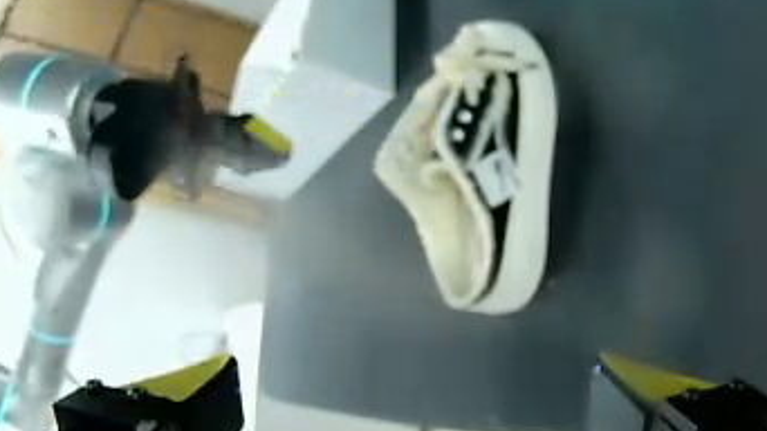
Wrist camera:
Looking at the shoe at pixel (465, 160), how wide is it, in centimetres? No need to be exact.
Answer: 14cm.
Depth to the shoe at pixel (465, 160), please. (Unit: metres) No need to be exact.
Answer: 0.33m.
